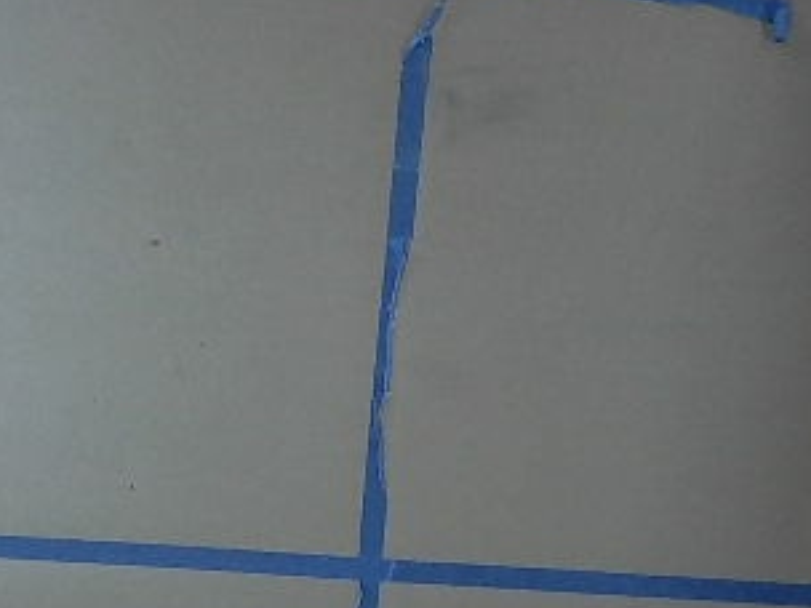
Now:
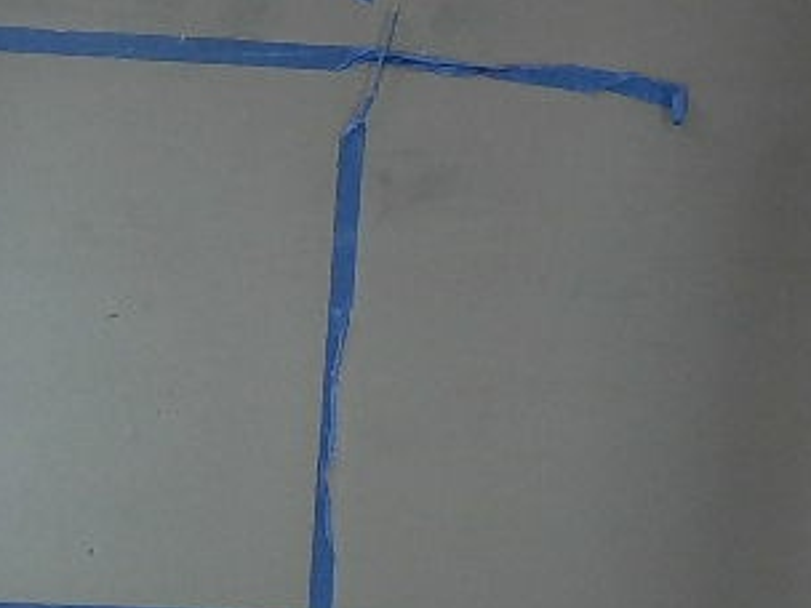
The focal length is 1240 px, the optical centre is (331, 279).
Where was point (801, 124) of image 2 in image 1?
out of view
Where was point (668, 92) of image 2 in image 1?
[769, 5]
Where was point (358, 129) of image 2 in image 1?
[424, 42]
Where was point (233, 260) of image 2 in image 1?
[284, 184]
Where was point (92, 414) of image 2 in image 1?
[132, 346]
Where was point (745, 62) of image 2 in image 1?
out of view
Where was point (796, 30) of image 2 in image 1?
out of view
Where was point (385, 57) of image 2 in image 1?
out of view
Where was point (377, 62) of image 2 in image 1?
out of view
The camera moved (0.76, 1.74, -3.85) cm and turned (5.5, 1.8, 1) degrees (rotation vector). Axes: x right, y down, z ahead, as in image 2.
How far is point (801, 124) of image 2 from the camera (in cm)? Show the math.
Same point in image 1: out of view, so can't triangulate
Estimated depth ≈ 50.5 cm
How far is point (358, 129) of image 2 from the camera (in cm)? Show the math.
Same point in image 1: (424, 42)
Lens distortion: small
Without the rotation = (424, 42) rotated by (-5.5, -1.8, -1) degrees = (381, 163)
Shift in y = 163 - 129 = 34 px
Pixels from centre = 163 - 279 = -116 px
Depth = (focal length × move down - pixels from centre × move ahead) / shift = (1240 × 1.74 - (-116) × (-3.85)) / 34 = (2157.6 - 446.6) / 34 = 1711 / 34 = 50.3 cm
